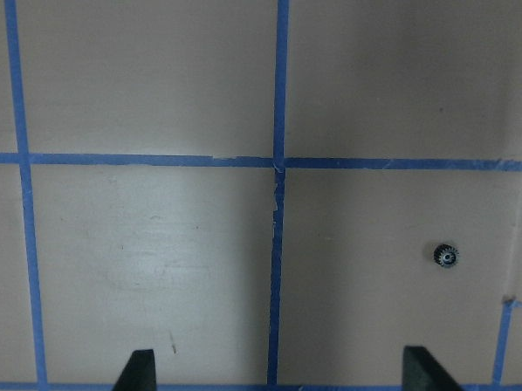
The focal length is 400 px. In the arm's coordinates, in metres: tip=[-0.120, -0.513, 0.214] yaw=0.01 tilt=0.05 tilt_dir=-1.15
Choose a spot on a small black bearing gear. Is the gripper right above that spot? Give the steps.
Small black bearing gear: at (445, 255)
Where the gripper would land: (253, 229)
Offset right in the image ≈ 0.190 m
Offset up in the image ≈ -0.031 m
Image right, in the arm's axes = (cos(yaw), sin(yaw)) = (cos(0.01), sin(0.01)) = (1.000, 0.010)
Image up, in the arm's axes = (-sin(yaw), cos(yaw)) = (-0.010, 1.000)
Move = offset right × image right + offset up × image up = 0.190 × (1.000, 0.010) + (-0.031) × (-0.010, 1.000) = (0.190, -0.029) m
New position = tip + move = (-0.120, -0.513) + (0.190, -0.029) = (0.070, -0.542) m
Distance to move = √(0.190² + (-0.029)²) = 0.192 m
Lined up (within 0.02 m)? 0.192 ≥ 0.02, so no
